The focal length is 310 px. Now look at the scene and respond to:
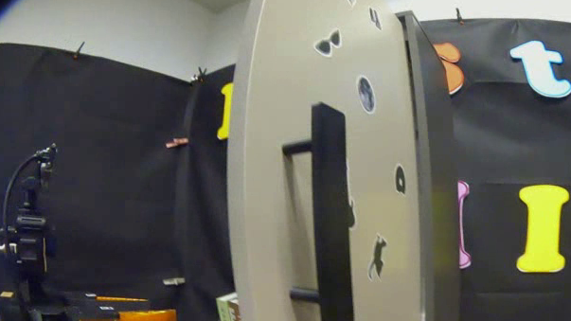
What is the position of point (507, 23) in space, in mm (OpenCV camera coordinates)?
(736, -651, 801)

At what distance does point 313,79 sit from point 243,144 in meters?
0.098

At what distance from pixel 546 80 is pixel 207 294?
1539 mm

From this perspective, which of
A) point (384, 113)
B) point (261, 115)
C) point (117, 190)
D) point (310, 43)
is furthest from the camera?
point (117, 190)

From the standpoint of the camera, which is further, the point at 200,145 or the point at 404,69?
the point at 200,145

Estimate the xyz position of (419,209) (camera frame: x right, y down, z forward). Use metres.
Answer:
(0.199, 0.080, 0.410)

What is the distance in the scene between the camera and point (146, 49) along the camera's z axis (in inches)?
53.96

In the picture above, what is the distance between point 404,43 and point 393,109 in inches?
8.81

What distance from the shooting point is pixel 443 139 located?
513 millimetres

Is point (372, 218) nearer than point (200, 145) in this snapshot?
Yes

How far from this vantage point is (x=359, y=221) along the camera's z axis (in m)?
0.242

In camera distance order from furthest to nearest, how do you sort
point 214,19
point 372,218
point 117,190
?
point 214,19, point 117,190, point 372,218

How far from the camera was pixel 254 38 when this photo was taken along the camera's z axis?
0.559 ft

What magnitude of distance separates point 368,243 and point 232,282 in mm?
933

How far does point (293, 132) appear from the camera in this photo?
0.600 feet

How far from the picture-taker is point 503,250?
2.097 feet

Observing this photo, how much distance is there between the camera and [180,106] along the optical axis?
4.509 ft

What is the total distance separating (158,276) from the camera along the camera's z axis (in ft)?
3.517

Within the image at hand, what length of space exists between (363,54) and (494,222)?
2.266ft

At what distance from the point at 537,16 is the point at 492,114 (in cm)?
59.8

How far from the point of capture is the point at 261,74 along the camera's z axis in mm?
169

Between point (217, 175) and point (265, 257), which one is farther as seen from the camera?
point (217, 175)

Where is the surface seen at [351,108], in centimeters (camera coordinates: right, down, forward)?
(5.6, -5.4, 26.3)
